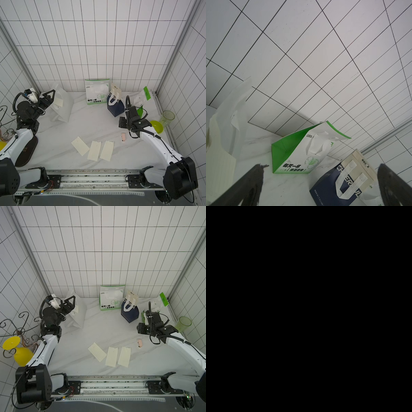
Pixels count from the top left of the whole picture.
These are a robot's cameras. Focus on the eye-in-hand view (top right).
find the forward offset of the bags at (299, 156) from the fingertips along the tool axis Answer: ~23.9 cm.
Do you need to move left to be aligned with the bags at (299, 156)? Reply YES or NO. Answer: YES.
